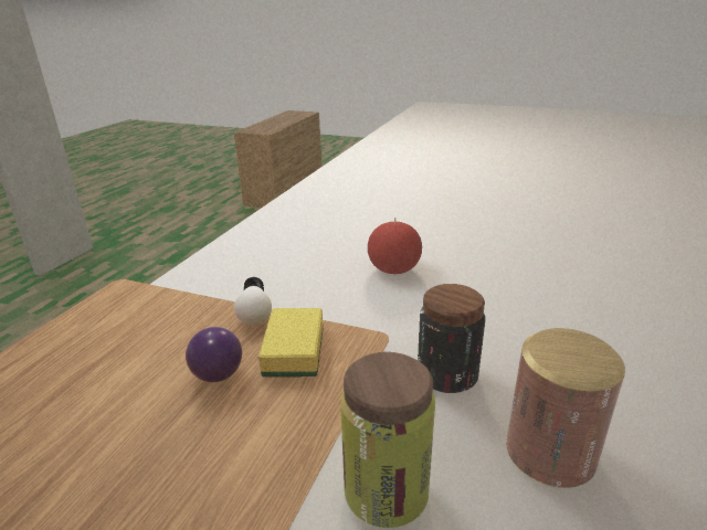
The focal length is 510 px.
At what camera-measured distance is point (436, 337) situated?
476 mm

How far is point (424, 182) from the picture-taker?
1.077 metres

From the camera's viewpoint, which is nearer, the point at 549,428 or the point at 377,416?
the point at 377,416

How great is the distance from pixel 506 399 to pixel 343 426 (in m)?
0.212

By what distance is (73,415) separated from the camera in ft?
1.608

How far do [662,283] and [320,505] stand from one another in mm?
558

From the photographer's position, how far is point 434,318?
47.2cm

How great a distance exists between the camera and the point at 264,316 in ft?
1.975

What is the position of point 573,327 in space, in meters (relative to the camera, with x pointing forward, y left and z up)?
(0.604, -0.263, -0.074)

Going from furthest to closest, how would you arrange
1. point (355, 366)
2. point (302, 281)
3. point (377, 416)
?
point (302, 281), point (355, 366), point (377, 416)

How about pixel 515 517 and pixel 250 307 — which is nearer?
pixel 515 517

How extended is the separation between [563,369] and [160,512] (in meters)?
0.328

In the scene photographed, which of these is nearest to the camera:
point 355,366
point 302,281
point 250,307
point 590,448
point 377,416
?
point 377,416

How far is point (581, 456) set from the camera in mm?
388

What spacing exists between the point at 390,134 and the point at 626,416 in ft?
3.681

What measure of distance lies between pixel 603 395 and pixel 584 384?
1.7 cm

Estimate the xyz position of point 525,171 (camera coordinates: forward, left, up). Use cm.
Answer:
(113.0, -38.3, 20.8)

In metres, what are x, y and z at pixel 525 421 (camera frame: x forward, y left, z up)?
(0.399, -0.136, -0.123)

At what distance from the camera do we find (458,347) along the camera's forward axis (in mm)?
474

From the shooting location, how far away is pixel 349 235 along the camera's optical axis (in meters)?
0.847

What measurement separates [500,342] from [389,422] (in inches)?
11.45

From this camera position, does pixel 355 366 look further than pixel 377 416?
Yes

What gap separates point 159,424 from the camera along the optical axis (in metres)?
0.478
